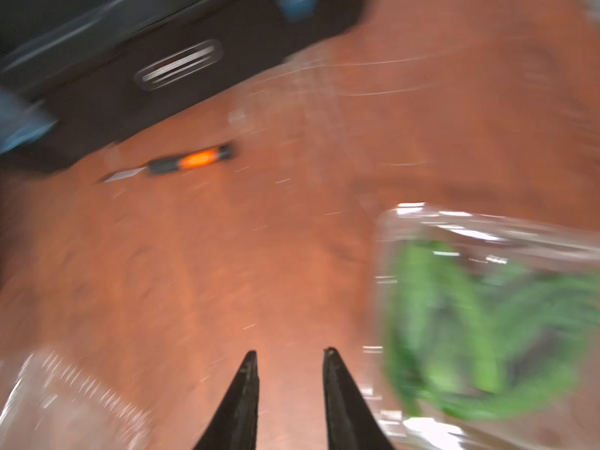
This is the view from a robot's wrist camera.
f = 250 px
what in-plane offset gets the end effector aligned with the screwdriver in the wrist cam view left 5.2 in / up 1.0 in
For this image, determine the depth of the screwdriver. 9.8 in
